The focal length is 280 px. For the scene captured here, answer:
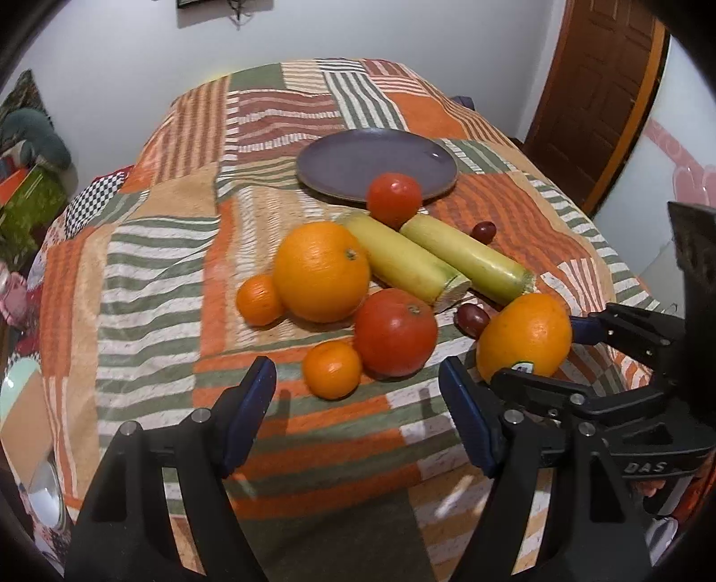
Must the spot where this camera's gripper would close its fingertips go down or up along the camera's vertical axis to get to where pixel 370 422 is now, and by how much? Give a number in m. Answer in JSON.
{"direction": "down", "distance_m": 0.037}

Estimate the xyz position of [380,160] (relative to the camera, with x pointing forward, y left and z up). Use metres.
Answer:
(0.318, -0.027, 0.160)

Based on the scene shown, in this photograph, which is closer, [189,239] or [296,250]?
[296,250]

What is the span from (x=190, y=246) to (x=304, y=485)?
0.767ft

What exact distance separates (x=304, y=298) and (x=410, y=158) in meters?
0.252

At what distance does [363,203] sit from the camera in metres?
0.261

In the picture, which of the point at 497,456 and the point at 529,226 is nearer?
the point at 497,456

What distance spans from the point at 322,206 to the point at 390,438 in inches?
7.97

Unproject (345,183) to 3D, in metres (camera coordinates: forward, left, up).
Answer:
(0.284, 0.015, 0.114)

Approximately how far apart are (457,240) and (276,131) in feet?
1.051

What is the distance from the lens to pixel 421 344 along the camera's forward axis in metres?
0.144

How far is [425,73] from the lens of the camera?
1151 millimetres

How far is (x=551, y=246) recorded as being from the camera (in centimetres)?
23.2

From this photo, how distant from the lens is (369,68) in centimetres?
50.2

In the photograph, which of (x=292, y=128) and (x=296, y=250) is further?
(x=292, y=128)

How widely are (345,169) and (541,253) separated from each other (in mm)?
232

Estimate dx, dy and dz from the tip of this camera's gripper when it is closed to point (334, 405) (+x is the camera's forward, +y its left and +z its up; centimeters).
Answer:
(1.7, 1.4, -3.2)

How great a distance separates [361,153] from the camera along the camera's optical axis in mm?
327

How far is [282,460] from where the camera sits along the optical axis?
4.57 inches

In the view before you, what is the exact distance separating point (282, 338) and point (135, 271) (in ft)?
0.544

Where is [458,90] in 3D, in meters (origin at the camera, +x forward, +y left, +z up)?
(1.298, -0.616, 1.232)

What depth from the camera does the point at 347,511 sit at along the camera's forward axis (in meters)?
0.100

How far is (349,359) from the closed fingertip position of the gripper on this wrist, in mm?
16

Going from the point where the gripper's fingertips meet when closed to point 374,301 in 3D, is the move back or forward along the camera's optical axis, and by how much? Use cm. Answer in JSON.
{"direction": "forward", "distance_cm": 2.1}

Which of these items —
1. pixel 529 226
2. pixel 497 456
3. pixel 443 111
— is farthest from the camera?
pixel 443 111

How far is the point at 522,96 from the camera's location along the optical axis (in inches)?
55.98

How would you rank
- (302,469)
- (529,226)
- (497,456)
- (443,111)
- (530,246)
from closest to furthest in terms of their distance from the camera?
(497,456) < (302,469) < (530,246) < (529,226) < (443,111)
